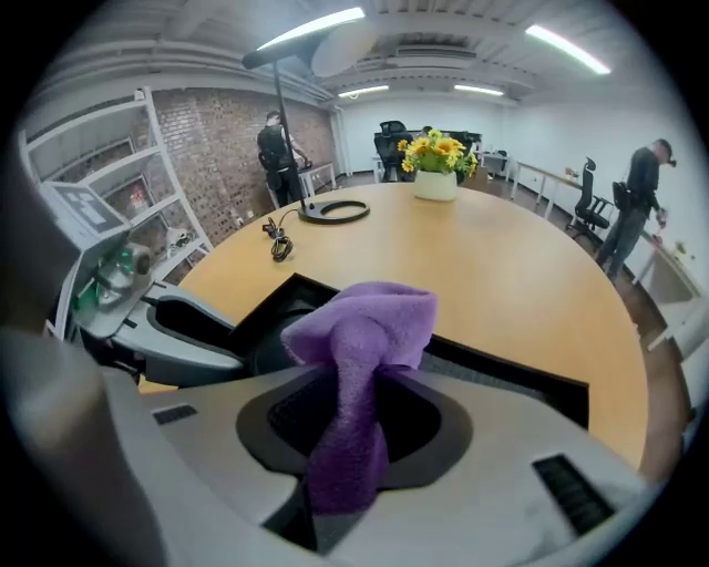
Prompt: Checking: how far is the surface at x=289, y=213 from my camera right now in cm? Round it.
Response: 51

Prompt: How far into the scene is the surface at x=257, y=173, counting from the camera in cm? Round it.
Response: 217

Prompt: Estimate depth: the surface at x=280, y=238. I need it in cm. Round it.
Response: 33

